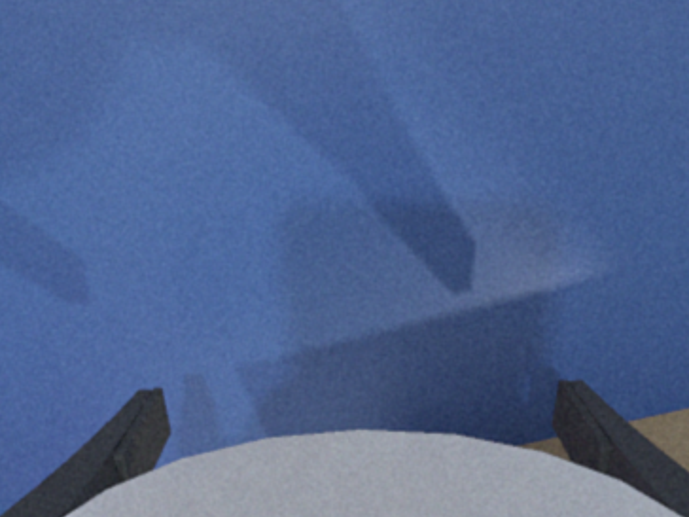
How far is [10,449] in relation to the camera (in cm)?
14.5

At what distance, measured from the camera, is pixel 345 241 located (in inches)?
4.79

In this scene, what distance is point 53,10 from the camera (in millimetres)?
105

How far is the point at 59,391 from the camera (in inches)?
5.42

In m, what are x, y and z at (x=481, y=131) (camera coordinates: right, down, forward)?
(0.029, -0.026, 0.112)

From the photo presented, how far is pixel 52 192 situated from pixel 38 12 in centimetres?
3.6

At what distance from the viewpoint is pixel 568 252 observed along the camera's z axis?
12.2 cm

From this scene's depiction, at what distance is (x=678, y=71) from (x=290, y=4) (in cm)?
7.8

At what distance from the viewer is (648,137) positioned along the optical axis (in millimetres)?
113

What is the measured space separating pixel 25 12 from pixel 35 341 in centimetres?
7.5

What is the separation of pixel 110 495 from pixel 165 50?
9.0 centimetres

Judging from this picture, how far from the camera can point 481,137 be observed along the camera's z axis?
11.3 cm

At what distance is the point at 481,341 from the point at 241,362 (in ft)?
0.201

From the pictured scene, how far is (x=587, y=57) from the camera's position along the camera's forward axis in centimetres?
10.7

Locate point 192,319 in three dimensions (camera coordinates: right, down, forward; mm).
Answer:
(-37, 15, 129)

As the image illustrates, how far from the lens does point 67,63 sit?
0.108 meters

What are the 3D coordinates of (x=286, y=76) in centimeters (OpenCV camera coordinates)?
(-1.2, -3.6, 10.9)
